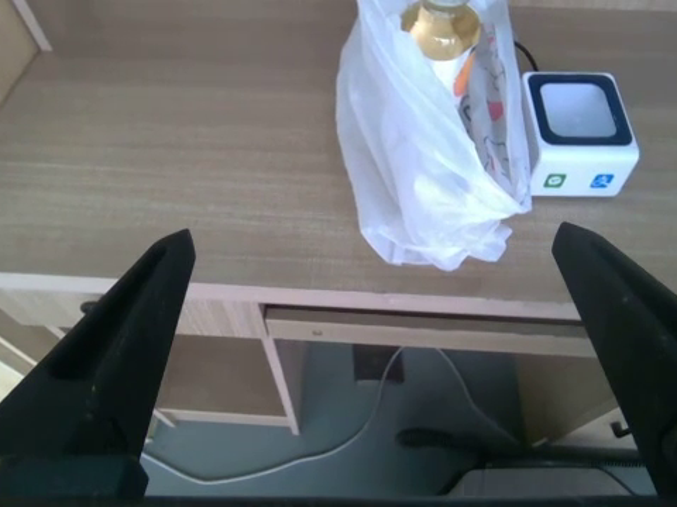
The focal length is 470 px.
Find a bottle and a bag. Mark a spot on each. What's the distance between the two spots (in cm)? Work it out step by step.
Bottle: at (439, 21), depth: about 35.1 cm
Bag: at (439, 183), depth: about 31.8 cm
Offset in the image plane: about 12.9 cm
Depth offset = 35.1 - 31.8 = 3.3 cm
Total distance = sqrt(offset in the image plane^2 + depth offset^2) = sqrt(12.9^2 + 3.3^2) = 13.3 cm
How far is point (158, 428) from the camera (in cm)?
97.3
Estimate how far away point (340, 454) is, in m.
0.949
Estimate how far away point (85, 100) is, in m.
0.514
